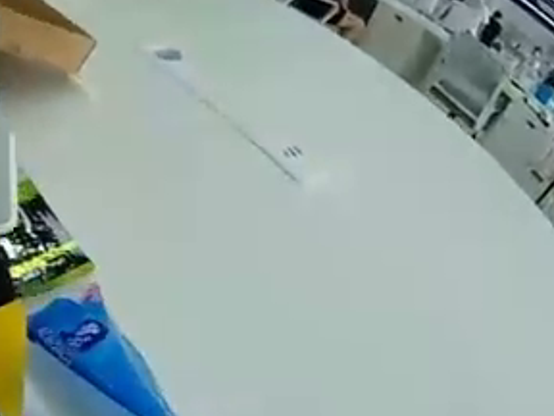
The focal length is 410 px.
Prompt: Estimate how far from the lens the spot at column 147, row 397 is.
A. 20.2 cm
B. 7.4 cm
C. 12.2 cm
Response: C

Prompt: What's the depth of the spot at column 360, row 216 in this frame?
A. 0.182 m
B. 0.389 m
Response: B

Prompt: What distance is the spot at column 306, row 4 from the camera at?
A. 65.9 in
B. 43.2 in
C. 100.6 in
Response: C

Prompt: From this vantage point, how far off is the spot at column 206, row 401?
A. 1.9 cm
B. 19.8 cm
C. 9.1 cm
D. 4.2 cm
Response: B

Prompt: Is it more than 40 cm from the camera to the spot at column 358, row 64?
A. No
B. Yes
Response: B

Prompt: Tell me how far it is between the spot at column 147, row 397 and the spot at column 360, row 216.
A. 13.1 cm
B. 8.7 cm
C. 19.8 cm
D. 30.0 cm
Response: D

